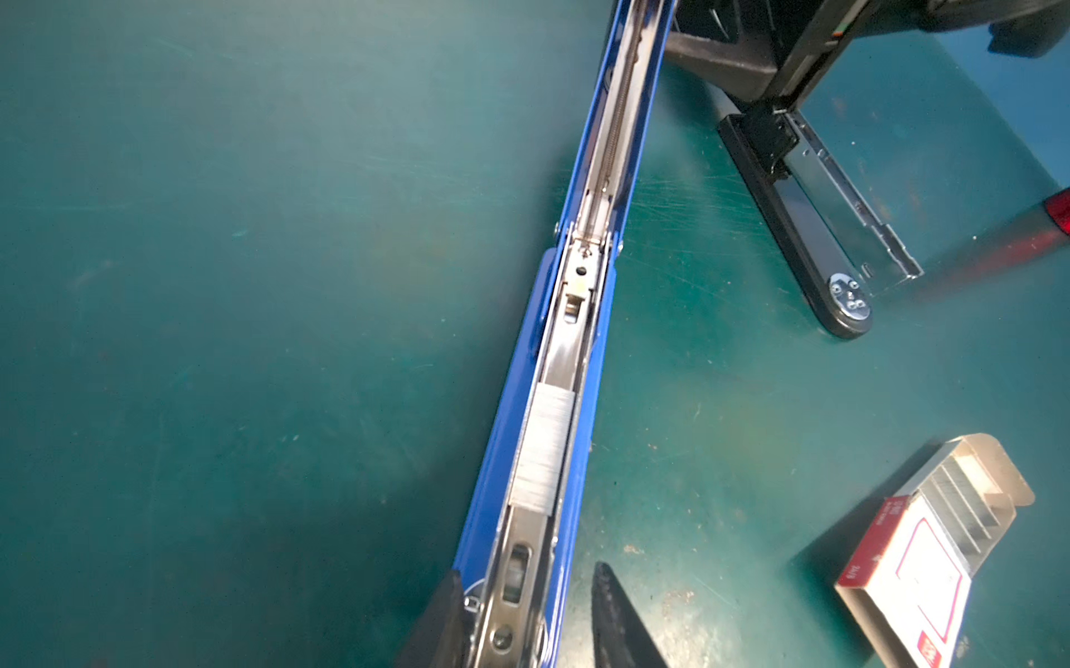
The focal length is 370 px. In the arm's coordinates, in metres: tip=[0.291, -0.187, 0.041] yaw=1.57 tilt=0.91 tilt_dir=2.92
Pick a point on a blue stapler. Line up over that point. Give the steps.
Blue stapler: pixel (579, 277)
Going straight down, the gripper lands at: (525, 576)
Gap right in the image ~ 0.014 m
Gap up in the image ~ 0.078 m
Image right, in the arm's axes = (cos(yaw), sin(yaw)) = (cos(1.57), sin(1.57)) = (0.001, 1.000)
Image up, in the arm's axes = (-sin(yaw), cos(yaw)) = (-1.000, 0.001)
Move = gap right * image right + gap up * image up = 0.014 * (0.001, 1.000) + 0.078 * (-1.000, 0.001) = (-0.078, 0.014) m
Goal = tip + move = (0.291, -0.187) + (-0.078, 0.014) = (0.213, -0.173) m
Distance to move = sqrt((-0.078)**2 + 0.014**2) = 0.079 m
Already lined up (within 0.02 m)? 0.079 >= 0.02, so no
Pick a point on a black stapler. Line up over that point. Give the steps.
Black stapler: pixel (784, 231)
Going straight down, the gripper lands at: (525, 576)
Gap right in the image ~ 0.163 m
Gap up in the image ~ 0.158 m
Image right, in the arm's axes = (cos(yaw), sin(yaw)) = (cos(1.57), sin(1.57)) = (0.001, 1.000)
Image up, in the arm's axes = (-sin(yaw), cos(yaw)) = (-1.000, 0.001)
Move = gap right * image right + gap up * image up = 0.163 * (0.001, 1.000) + 0.158 * (-1.000, 0.001) = (-0.158, 0.163) m
Goal = tip + move = (0.291, -0.187) + (-0.158, 0.163) = (0.133, -0.024) m
Distance to move = sqrt((-0.158)**2 + 0.163**2) = 0.227 m
Already lined up (within 0.02 m)? 0.227 >= 0.02, so no
